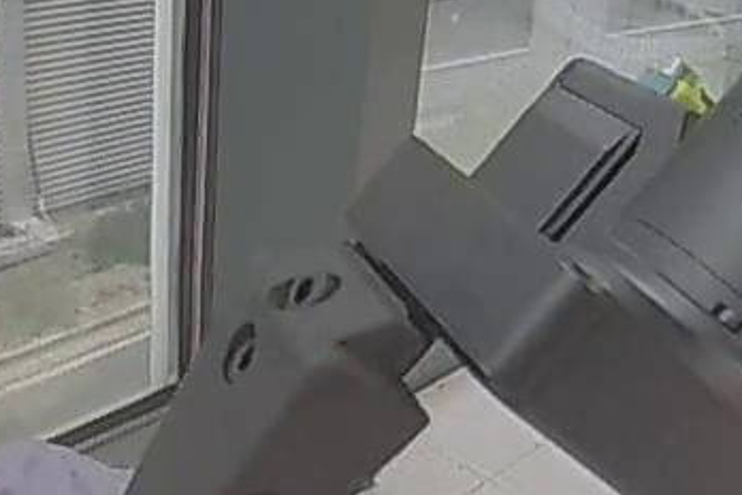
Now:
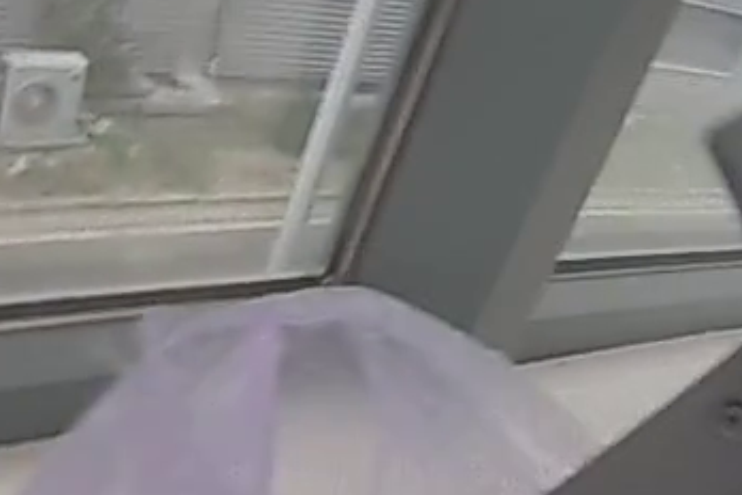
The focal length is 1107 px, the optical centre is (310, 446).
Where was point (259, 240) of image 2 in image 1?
[136, 355]
